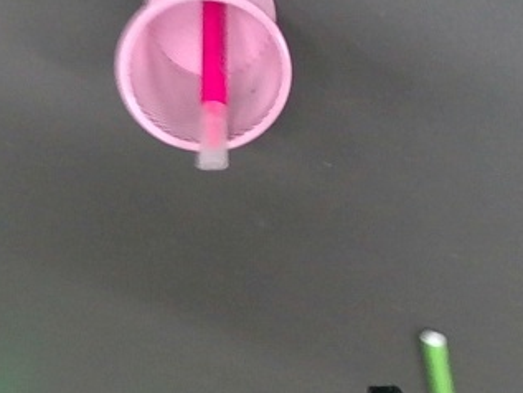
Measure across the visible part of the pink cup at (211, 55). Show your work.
Actual size ≈ 8.7 cm
Edge pixels: (136, 15), (287, 96)
Size in pixels = √((287 − 136)² + (96 − 15)²) = 171 px
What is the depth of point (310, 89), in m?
0.429
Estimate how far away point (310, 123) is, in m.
0.443
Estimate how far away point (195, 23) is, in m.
0.394
